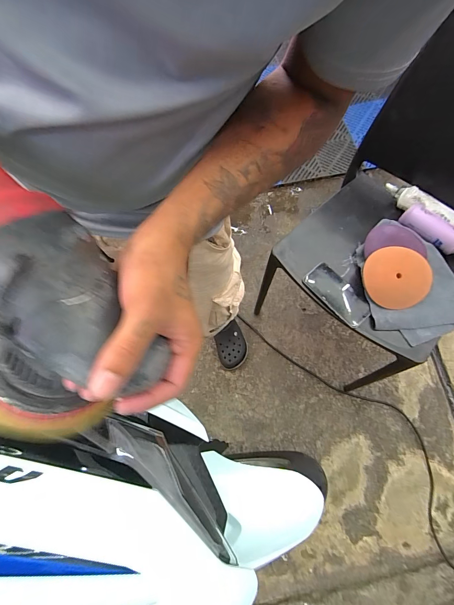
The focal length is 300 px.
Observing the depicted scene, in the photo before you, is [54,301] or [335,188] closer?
[54,301]

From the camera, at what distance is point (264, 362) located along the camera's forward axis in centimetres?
111.1

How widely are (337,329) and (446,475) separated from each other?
1.842ft

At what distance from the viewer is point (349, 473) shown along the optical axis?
3.132 ft

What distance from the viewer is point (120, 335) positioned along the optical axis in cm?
18.2

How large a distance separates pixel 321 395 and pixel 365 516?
0.367 metres

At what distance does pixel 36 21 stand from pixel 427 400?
127.9 cm

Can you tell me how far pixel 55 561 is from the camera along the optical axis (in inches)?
8.61

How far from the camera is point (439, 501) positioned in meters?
0.936

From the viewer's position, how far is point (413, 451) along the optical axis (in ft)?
3.184

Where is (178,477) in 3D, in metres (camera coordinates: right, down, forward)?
(-0.052, 0.188, 0.323)

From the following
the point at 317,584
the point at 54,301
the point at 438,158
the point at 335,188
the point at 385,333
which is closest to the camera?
the point at 54,301

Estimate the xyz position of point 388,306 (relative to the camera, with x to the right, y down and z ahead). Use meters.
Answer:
(0.353, 0.009, 0.655)

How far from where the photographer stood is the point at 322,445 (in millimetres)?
995

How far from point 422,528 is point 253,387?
64.2cm

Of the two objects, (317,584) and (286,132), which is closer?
(286,132)

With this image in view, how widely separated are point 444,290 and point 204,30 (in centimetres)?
75.8

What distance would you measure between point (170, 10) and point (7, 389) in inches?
10.19

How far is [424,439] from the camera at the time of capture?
988 mm

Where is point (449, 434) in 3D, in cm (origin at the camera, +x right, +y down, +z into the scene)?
(73.4, 43.7, 99.1)

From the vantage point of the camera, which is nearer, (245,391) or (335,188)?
(245,391)

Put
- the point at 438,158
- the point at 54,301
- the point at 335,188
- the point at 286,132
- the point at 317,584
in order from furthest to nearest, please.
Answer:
the point at 335,188, the point at 317,584, the point at 438,158, the point at 286,132, the point at 54,301

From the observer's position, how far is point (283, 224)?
1348 mm
